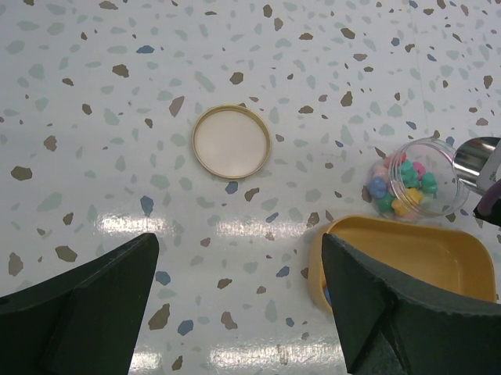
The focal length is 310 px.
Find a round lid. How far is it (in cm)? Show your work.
Pixel: (232, 142)
Opposite edges: (192, 142), (270, 142)
Apparent size = 270 - 192 = 78 px
Actual size ≈ 8.7 cm
Distance = focal length × actual size / apparent size = 310 × 8.7 / 78 = 34.6 cm
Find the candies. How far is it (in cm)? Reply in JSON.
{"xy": [403, 187], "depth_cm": 33.1}
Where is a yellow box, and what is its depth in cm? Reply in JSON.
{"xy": [415, 258], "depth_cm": 34.5}
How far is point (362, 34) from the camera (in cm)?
41.4
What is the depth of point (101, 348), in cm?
9.2
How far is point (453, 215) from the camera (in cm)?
37.0
